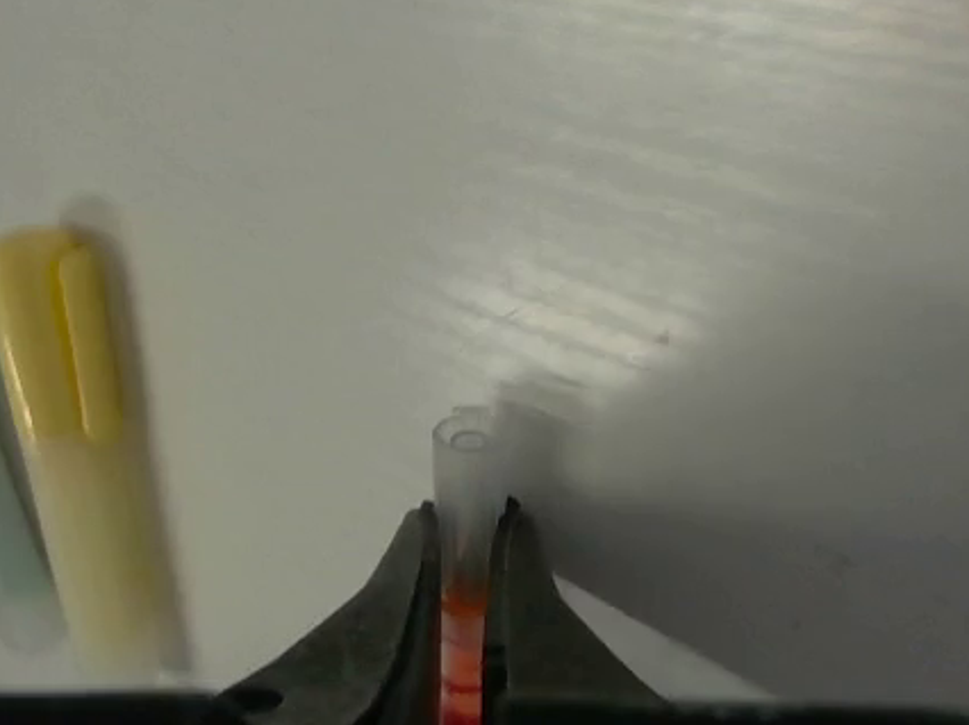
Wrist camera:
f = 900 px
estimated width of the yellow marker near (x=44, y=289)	0.024 metres
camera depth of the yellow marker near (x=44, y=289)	0.174 metres
